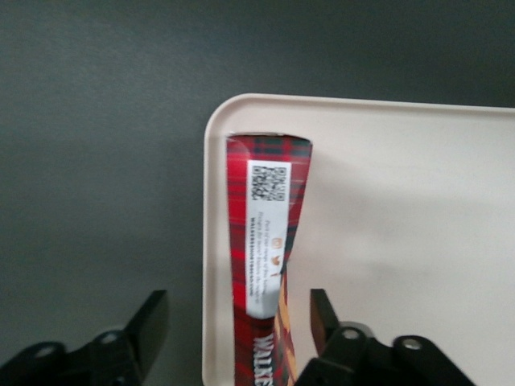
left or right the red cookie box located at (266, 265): right
